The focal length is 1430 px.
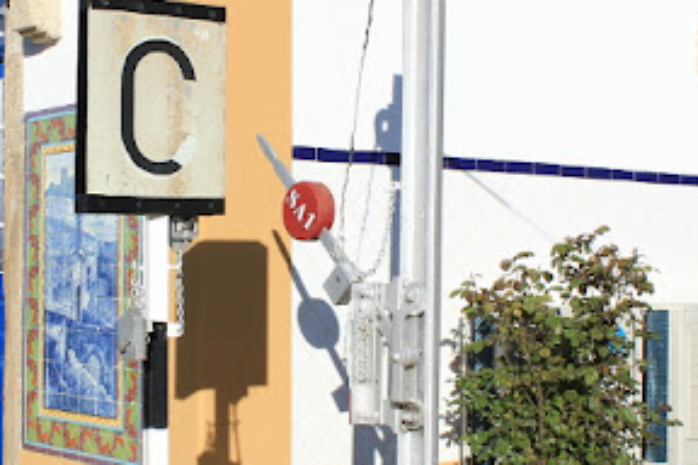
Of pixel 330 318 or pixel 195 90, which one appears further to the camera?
pixel 330 318

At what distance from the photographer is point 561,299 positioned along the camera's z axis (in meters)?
6.53

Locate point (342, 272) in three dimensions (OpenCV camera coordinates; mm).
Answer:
(-25, 158, 5651)

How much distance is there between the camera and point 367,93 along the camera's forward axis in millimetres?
7238

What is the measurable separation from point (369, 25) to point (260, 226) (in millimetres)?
1142

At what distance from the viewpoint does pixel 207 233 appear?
6792 millimetres

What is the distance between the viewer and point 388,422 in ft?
17.8

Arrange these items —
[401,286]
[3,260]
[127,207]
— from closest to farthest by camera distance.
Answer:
1. [127,207]
2. [401,286]
3. [3,260]

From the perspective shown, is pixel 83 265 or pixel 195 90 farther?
pixel 83 265

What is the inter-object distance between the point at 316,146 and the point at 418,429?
2.02m

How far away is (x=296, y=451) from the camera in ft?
22.5

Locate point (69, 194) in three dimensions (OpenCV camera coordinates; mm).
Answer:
(-1507, -202, 7610)

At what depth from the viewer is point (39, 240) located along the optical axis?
25.7ft

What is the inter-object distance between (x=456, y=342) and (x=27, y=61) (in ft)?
9.48

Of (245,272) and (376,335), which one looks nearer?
(376,335)

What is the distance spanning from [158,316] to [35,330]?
3559 millimetres

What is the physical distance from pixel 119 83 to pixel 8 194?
3.92 metres

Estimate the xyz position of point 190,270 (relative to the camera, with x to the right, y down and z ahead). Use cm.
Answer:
(-77, 18, 687)

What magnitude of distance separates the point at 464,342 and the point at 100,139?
3.61 meters

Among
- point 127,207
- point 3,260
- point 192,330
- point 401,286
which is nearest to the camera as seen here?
point 127,207

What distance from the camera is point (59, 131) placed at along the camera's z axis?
7684 mm

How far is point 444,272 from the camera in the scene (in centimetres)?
752

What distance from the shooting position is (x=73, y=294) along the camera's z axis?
754 centimetres
